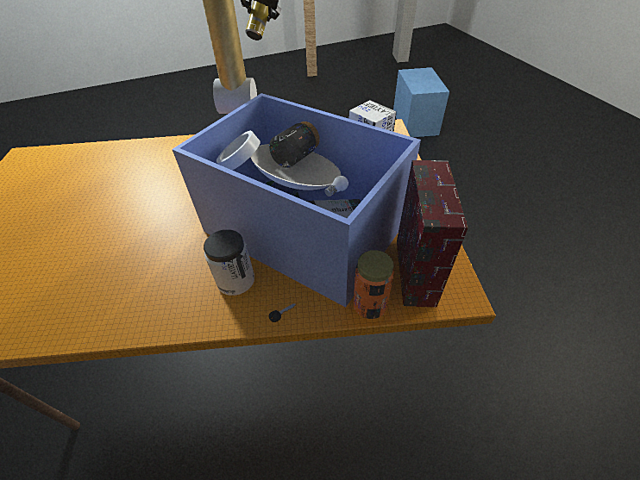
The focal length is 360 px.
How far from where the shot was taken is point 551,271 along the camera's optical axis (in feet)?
5.607

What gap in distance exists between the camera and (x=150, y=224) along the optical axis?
846 mm

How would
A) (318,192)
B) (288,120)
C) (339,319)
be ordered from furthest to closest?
(318,192)
(288,120)
(339,319)

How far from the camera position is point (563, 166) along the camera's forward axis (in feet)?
7.401

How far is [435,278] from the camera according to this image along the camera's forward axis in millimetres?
606

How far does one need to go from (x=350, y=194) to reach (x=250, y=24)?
660 mm

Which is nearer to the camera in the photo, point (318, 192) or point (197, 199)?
point (197, 199)

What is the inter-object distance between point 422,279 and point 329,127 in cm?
36.7

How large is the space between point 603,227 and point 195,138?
2.117 metres

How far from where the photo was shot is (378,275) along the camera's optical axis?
56.4 centimetres

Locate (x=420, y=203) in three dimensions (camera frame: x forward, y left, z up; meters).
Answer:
(0.551, -0.154, 0.055)

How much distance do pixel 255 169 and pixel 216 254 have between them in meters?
0.329

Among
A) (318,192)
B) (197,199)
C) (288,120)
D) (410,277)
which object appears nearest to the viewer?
(410,277)

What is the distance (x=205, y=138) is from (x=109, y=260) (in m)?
0.344

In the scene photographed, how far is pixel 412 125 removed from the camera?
2.462 m

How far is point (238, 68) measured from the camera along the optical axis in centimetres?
78.4

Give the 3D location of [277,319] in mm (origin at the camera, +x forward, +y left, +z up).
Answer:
(659, 79, -147)

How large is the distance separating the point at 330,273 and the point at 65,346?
0.493 meters

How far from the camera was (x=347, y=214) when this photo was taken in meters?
0.687

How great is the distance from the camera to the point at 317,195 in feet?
2.938

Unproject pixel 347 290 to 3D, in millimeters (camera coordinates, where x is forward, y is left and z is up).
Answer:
(640, -48, -92)

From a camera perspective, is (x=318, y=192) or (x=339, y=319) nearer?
(x=339, y=319)
